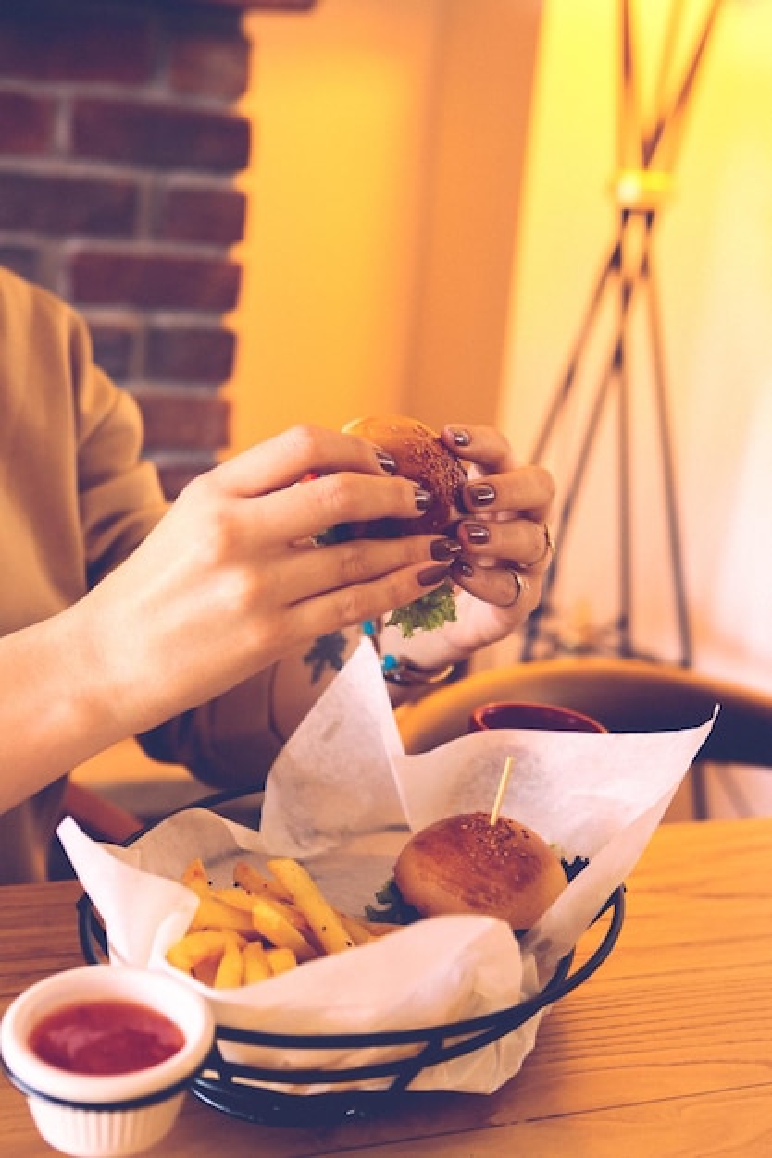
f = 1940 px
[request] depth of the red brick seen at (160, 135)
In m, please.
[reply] About 1.481 m.
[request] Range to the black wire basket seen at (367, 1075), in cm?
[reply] About 71.8 cm.
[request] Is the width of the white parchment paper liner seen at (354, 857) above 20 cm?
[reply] Yes.
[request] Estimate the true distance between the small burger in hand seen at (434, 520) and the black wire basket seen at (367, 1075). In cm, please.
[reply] About 27.2 cm.
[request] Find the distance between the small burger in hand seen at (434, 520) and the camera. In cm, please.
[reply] About 88.8 cm.
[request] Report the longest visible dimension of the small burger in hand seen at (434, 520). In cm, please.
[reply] About 9.8 cm.
